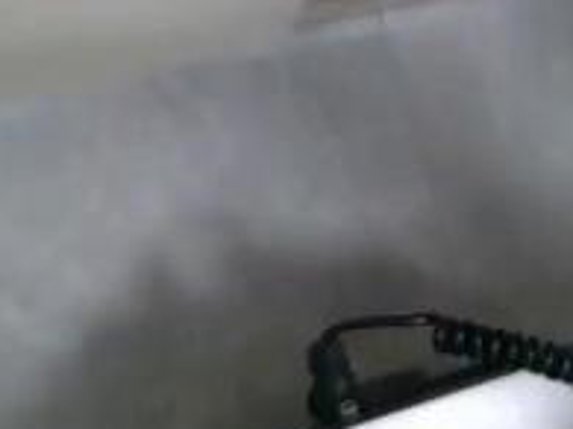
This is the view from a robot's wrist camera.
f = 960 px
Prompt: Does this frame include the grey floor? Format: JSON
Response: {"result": true}

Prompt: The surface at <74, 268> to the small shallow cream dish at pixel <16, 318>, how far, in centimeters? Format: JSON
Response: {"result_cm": null}

